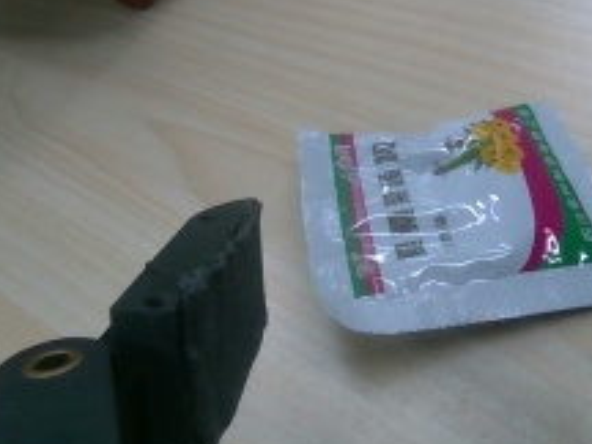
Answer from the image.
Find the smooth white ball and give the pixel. Not found
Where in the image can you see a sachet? x=459, y=220
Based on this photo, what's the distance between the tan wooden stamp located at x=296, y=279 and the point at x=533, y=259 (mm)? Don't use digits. Can't see any tan wooden stamp
